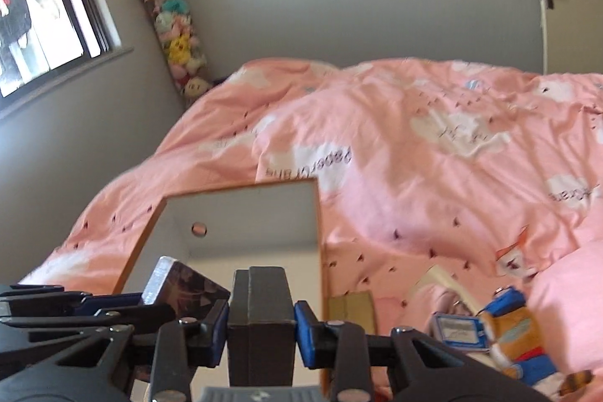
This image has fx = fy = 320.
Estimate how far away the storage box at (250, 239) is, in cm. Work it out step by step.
True size ~ 25.0 cm
Edges: (146, 226), (322, 249)
Size in pixels = sqrt((322 - 146)**2 + (249 - 226)**2) = 177 px
Distance from the camera = focal length * true size / size in pixels = 320 * 25.0 / 177 = 45.2 cm
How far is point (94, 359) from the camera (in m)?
0.073
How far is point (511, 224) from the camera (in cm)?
36.0
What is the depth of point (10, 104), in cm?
102.0
